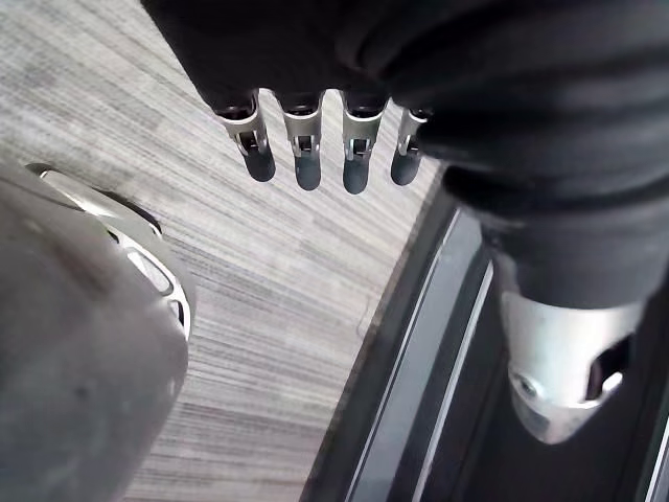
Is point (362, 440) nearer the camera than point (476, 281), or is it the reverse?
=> point (362, 440)
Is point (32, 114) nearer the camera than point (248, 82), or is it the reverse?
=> point (248, 82)
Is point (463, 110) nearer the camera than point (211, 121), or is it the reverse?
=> point (463, 110)
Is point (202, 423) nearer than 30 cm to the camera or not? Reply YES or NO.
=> NO.
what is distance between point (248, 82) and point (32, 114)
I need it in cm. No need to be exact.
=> 55
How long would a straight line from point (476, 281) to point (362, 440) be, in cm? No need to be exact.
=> 44
